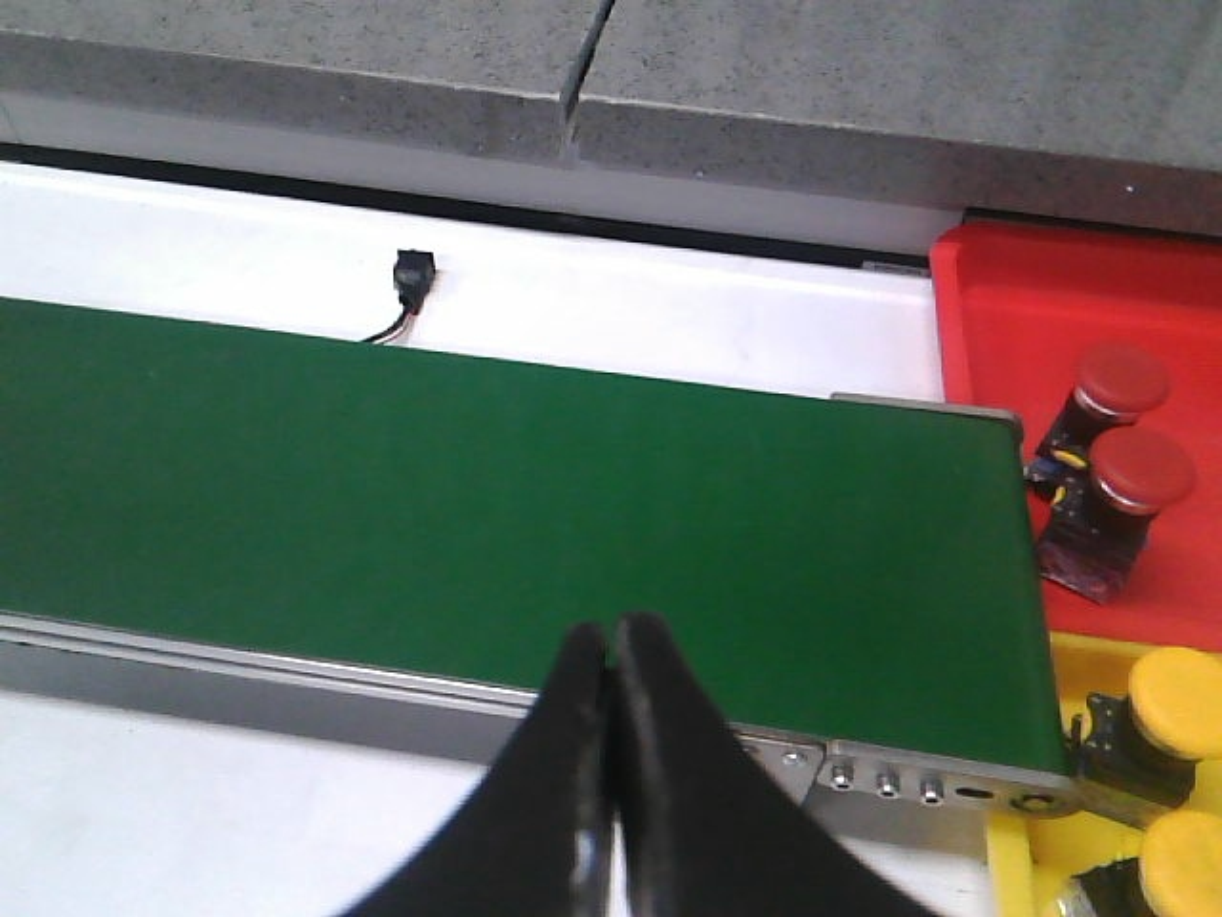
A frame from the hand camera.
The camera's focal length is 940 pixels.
1. Ignore everything else; how wide is the red button seen at (x=1142, y=469), in m? A rough figure will do. Number only.
0.04
